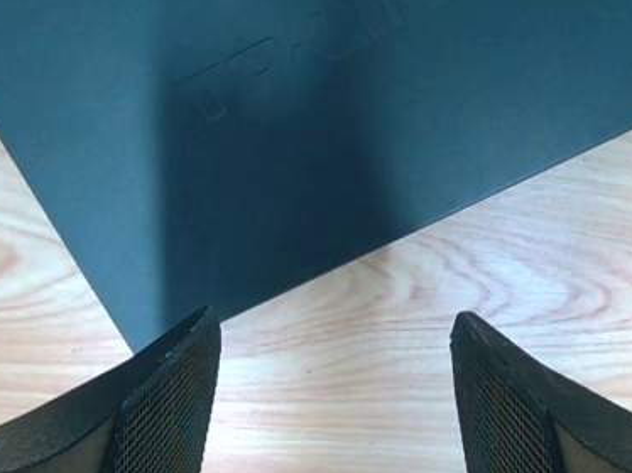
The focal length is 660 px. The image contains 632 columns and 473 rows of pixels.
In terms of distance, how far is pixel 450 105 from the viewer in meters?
0.146

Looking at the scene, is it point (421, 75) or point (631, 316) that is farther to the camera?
point (631, 316)

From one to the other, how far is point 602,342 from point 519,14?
101mm

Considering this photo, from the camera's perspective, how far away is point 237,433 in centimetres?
19.8

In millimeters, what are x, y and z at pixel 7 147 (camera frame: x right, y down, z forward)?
(-69, -20, 149)

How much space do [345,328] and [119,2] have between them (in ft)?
0.338

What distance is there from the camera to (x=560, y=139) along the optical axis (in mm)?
148

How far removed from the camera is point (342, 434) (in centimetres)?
19.8

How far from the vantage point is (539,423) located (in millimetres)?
88

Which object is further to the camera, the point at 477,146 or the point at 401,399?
the point at 401,399

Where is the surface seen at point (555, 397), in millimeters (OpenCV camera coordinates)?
(35, 24, 96)

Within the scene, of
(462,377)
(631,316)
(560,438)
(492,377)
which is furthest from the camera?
(631,316)

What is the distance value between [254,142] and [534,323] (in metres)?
0.099

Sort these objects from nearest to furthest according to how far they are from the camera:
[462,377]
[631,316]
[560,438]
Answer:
[560,438] → [462,377] → [631,316]

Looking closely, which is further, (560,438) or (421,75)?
(421,75)

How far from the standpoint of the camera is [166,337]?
128 mm

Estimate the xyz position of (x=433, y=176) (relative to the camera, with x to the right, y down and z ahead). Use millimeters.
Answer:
(27, -14, 150)

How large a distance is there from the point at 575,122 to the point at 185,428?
0.106 m

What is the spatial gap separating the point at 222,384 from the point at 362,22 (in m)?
0.110

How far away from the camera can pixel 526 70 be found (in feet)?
0.473

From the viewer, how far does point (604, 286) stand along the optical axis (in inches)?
7.31

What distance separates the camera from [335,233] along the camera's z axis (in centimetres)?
15.4

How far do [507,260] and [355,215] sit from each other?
0.183 ft
